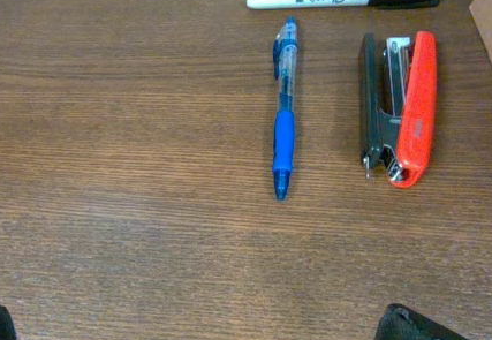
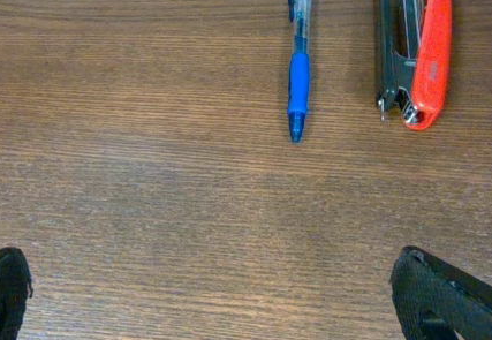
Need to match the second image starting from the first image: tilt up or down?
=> Down.
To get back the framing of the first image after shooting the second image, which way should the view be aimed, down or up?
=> Up.
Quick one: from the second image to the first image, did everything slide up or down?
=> Down.
